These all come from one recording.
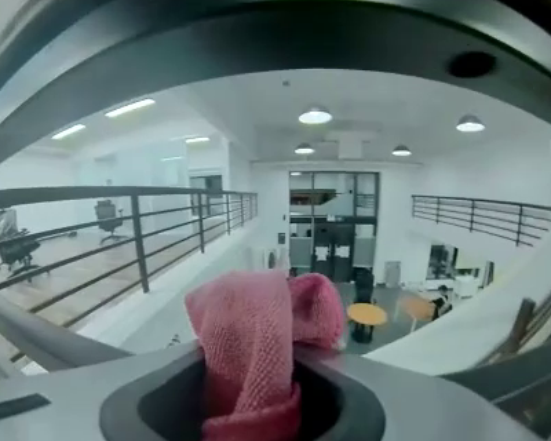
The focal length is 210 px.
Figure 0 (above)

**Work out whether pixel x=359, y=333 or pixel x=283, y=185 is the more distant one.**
pixel x=283, y=185

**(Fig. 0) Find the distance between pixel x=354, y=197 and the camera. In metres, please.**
8.16

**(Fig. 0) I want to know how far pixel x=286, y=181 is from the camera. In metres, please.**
7.94

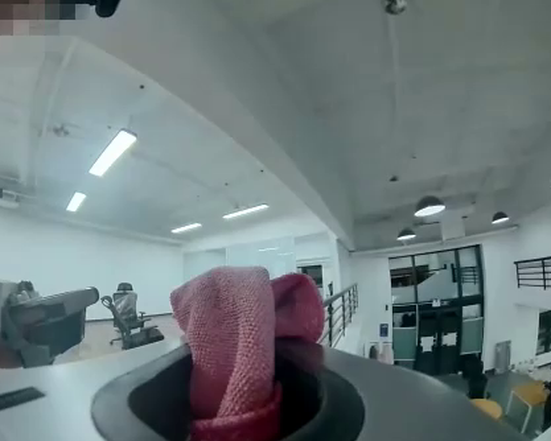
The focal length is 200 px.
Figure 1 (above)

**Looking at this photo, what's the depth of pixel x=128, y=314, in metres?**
3.06

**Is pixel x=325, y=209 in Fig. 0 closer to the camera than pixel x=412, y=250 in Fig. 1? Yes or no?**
No.

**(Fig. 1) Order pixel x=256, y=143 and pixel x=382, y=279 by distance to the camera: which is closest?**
pixel x=256, y=143

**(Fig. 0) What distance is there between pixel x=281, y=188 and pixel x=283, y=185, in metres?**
0.12

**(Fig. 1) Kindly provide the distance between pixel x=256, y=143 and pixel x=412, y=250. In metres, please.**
7.50

